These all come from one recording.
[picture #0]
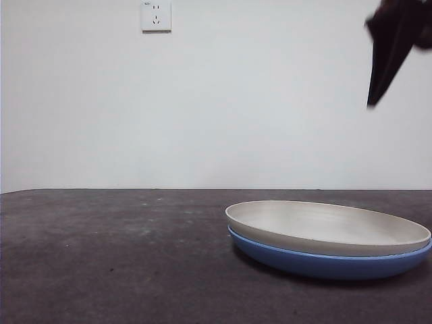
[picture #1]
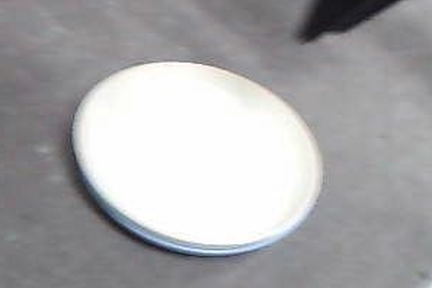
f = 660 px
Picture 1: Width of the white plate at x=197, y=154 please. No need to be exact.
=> 21 cm
